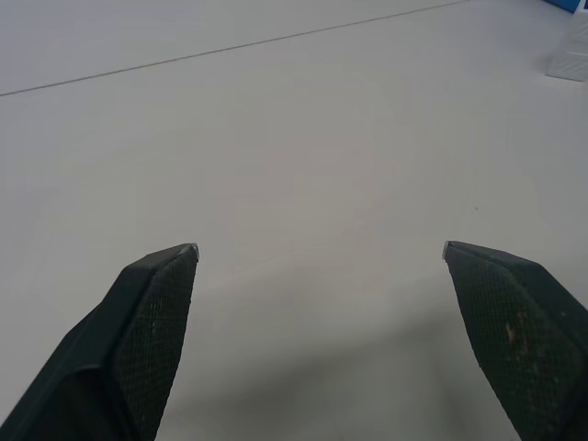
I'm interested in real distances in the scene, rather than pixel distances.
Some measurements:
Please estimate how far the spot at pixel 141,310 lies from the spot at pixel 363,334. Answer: 8.0 centimeters.
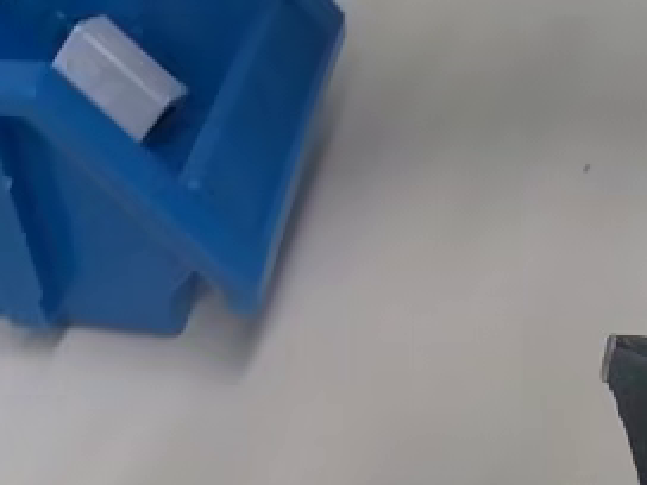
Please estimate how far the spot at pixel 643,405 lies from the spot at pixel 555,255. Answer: 15.1 centimeters.
